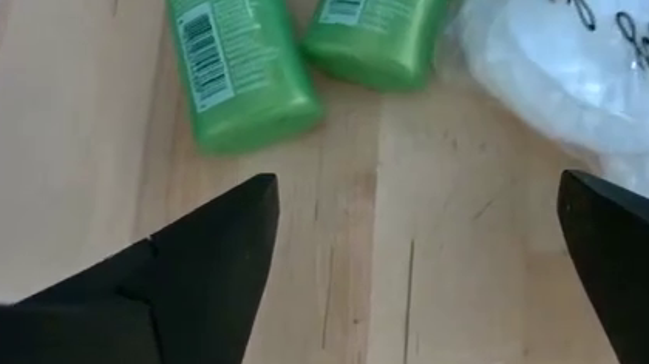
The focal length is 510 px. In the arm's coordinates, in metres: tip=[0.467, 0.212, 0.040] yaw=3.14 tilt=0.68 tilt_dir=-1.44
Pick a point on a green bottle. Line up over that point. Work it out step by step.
Green bottle: at (255, 104)
Spot straight below the gripper: (434, 220)
Offset right in the image ≈ -0.046 m
Offset up in the image ≈ 0.029 m
Image right, in the arm's axes = (cos(yaw), sin(yaw)) = (cos(3.14), sin(3.14)) = (-1.000, 0.002)
Image up, in the arm's axes = (-sin(yaw), cos(yaw)) = (-0.002, -1.000)
Move = offset right × image right + offset up × image up = -0.046 × (-1.000, 0.002) + 0.029 × (-0.002, -1.000) = (0.046, -0.029) m
Target = tip + move = (0.467, 0.212) + (0.046, -0.029) = (0.513, 0.183) m
Length of the move = √(0.046² + (-0.029)²) = 0.054 m
Lined up before moving (within 0.02 m)? 0.054 ≥ 0.02, so no
